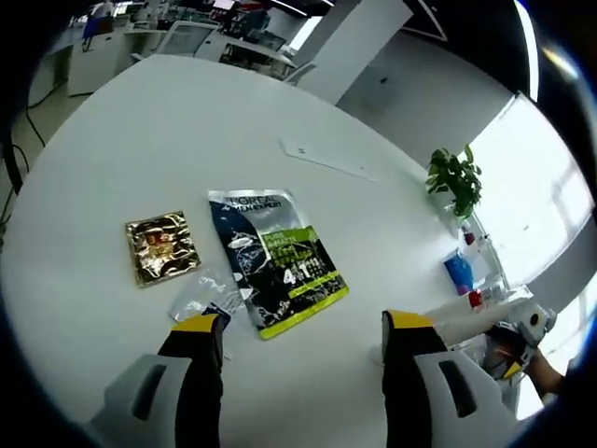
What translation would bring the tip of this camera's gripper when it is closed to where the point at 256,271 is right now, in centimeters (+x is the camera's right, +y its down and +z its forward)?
(-4.1, -0.5, 5.5)

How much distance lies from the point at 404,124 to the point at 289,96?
2.444m

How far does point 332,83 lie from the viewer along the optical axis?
225.6 centimetres

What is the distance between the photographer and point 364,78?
2.658 meters

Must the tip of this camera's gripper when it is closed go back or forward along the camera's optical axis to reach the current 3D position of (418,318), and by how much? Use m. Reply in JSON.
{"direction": "back", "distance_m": 0.039}

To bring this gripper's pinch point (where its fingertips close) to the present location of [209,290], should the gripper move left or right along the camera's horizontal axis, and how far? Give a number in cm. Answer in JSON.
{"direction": "left", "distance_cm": 7.6}

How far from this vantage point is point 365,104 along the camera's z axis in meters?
2.727

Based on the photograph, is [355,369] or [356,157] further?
[356,157]

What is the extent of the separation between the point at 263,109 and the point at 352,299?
0.439m

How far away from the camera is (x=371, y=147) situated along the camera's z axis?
2.355 ft

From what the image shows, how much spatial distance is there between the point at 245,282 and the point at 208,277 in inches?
1.35

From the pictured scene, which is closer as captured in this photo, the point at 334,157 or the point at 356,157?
the point at 334,157

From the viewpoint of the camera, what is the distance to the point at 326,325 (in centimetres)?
18.4

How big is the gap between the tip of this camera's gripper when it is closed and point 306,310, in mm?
68

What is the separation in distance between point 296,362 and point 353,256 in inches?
6.52

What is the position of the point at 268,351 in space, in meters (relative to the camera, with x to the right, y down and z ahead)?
(-0.029, 0.109, 0.141)

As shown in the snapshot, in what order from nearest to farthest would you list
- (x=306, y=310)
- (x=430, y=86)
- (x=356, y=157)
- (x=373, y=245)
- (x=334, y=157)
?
(x=306, y=310) < (x=373, y=245) < (x=334, y=157) < (x=356, y=157) < (x=430, y=86)

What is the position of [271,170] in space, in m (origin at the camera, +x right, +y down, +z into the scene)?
(-0.045, -0.079, 0.286)

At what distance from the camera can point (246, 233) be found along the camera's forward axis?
0.649 feet

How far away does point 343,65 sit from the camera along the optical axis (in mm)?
2015

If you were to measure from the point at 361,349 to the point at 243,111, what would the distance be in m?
0.462

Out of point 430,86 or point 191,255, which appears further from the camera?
point 430,86

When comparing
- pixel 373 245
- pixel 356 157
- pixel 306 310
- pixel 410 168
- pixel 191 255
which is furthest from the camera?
pixel 410 168

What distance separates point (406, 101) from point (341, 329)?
3.123m

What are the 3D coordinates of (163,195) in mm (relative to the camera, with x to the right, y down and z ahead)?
(-146, -29, 169)

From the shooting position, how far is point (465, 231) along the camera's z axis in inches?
45.33

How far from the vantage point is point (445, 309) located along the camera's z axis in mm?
158
